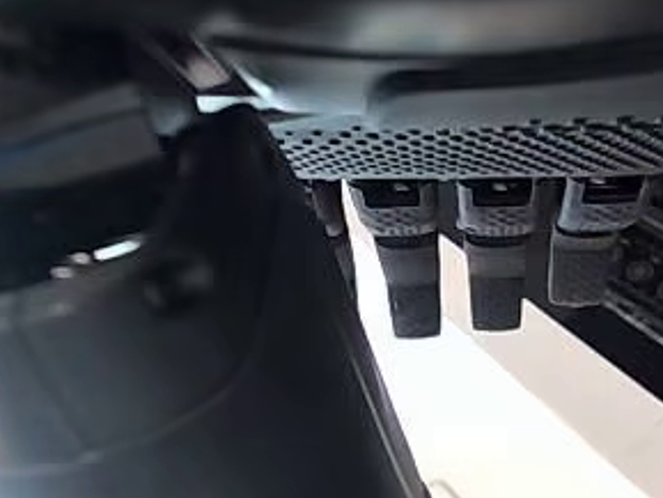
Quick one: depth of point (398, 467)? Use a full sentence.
The z-distance from the camera to point (398, 467) is 7.5 cm.

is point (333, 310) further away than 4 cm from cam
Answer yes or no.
Yes

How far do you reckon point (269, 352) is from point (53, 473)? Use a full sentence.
The direct distance between point (269, 352) and point (53, 473) works out to 2.0 cm.

